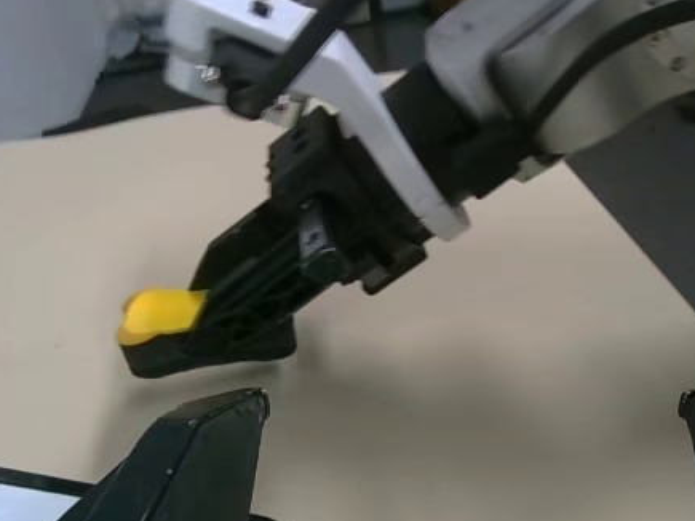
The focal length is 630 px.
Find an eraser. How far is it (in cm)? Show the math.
Pixel: (163, 314)
Edge pixels: (121, 323), (207, 299)
Span in the image = sqrt((207 - 121)**2 + (323 - 299)**2) = 89 px
True span ~ 3.4 cm
Depth = focal length * true span / span in the image = 630 * 3.4 / 89 = 24.1 cm
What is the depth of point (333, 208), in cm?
22.4
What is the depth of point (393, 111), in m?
0.21
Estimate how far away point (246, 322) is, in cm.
24.4
